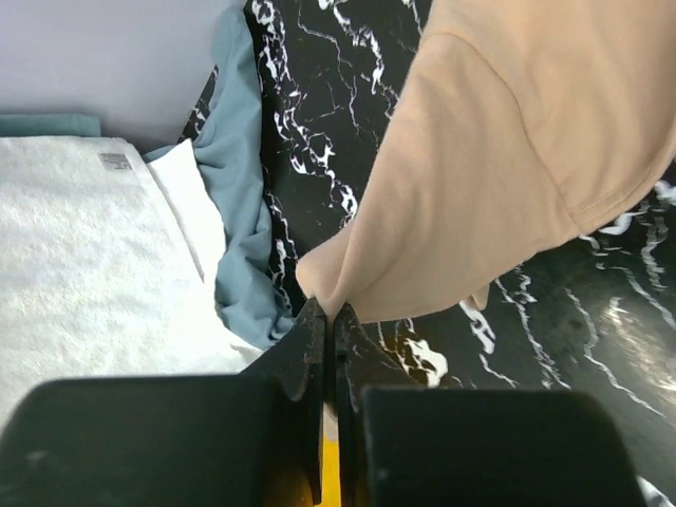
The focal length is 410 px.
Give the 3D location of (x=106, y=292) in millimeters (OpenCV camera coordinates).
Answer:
(-238, 35, 417)

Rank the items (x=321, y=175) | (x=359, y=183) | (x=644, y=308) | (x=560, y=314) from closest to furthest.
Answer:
(x=644, y=308)
(x=560, y=314)
(x=359, y=183)
(x=321, y=175)

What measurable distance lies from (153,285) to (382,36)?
0.337 meters

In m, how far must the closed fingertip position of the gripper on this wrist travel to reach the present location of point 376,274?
0.022

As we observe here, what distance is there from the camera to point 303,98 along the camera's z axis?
0.393m

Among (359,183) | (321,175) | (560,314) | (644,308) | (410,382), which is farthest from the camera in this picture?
(321,175)

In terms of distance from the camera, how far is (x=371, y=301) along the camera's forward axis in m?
0.161

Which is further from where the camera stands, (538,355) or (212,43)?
(212,43)

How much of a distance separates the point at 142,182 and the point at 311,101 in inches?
8.97

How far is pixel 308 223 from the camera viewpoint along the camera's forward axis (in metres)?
0.402

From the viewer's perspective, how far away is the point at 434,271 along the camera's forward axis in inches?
7.16

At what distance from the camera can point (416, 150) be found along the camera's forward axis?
0.558 ft

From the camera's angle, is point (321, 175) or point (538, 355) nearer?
point (538, 355)

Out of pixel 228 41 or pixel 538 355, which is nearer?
pixel 538 355

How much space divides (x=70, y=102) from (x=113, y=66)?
0.064m

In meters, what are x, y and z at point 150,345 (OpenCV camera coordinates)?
(-0.196, 0.091, 0.424)

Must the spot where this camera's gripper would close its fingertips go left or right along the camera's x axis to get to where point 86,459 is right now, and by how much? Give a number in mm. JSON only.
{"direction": "left", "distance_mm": 17}

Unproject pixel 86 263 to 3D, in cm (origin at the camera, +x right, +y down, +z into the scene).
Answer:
(-25.6, 0.6, 41.2)

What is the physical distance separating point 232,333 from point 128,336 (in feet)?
0.344

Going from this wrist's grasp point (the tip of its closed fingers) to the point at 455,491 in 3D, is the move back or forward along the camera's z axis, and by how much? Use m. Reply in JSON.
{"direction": "back", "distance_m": 0.116}

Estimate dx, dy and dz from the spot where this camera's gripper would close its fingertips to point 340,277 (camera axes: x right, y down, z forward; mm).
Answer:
(2, -13, -11)

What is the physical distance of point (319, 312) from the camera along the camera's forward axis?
5.15 inches

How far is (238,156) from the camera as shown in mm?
426

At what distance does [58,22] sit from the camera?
0.369 m

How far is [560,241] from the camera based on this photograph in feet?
0.697

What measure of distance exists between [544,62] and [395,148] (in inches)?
3.41

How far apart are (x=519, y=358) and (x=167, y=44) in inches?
17.94
